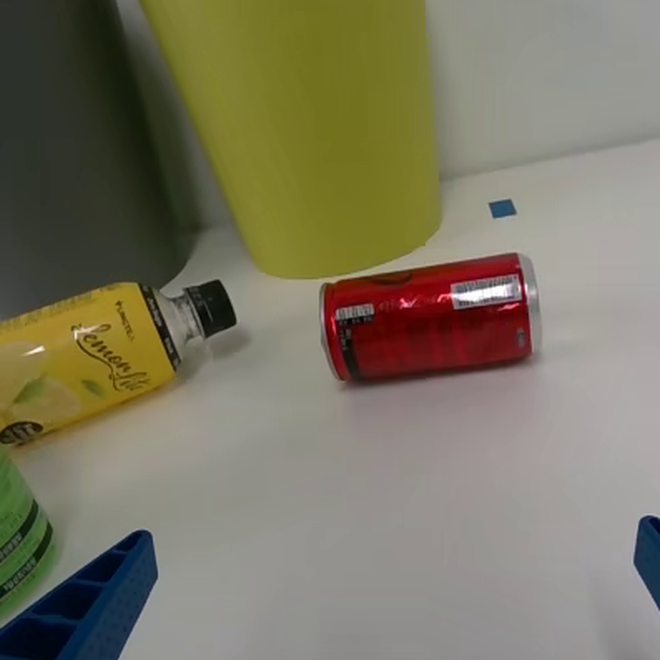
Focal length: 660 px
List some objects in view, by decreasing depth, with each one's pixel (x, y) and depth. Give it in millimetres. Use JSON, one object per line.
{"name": "yellow lemon drink bottle", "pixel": [64, 363], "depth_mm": 335}
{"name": "red soda can", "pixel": [472, 313], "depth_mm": 308}

